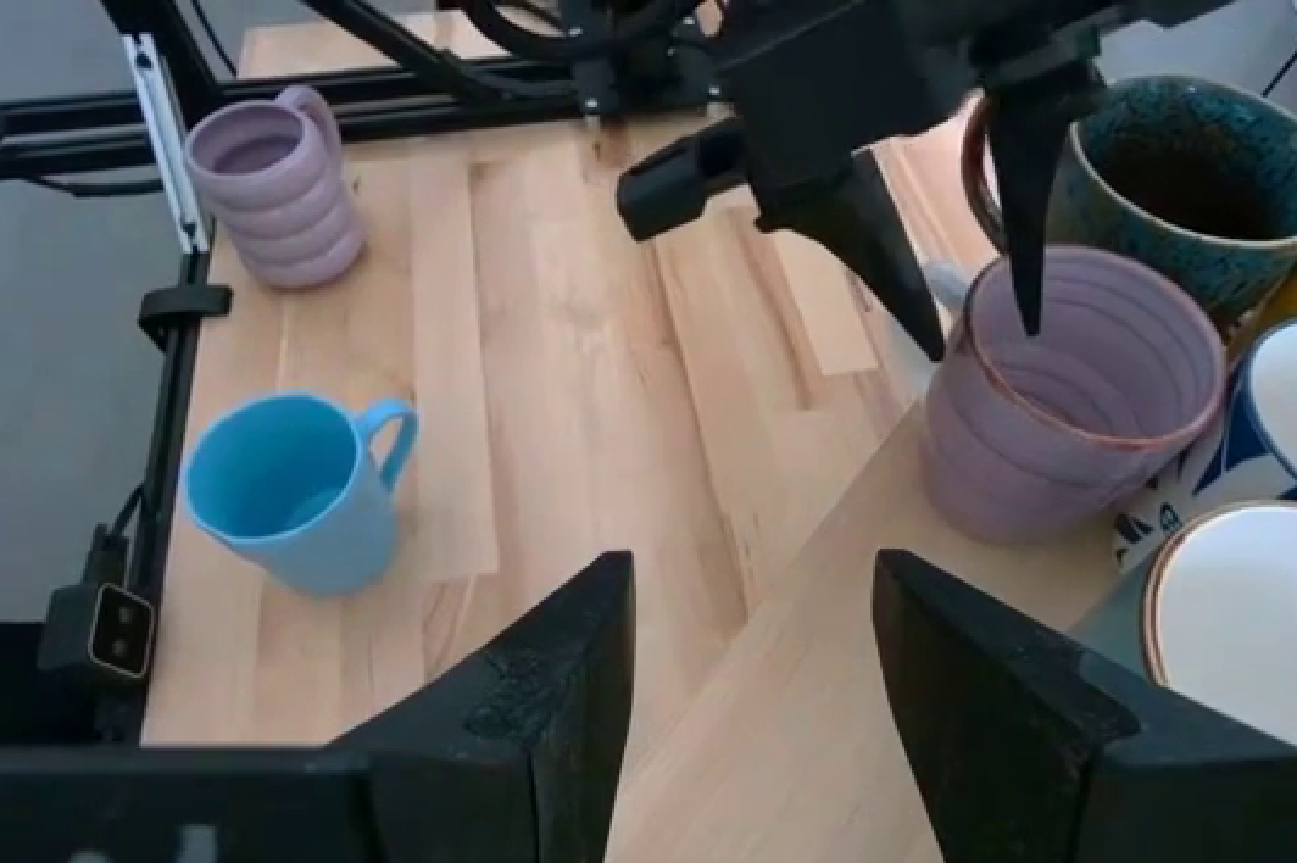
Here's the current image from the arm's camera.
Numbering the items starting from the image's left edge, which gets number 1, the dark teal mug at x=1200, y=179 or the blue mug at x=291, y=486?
the blue mug
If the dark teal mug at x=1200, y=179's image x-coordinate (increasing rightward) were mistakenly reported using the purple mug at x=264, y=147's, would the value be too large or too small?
too small
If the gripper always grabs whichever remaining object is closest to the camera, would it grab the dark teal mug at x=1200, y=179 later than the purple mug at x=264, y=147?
no
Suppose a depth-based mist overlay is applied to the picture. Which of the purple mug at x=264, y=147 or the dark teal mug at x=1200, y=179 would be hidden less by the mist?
the dark teal mug
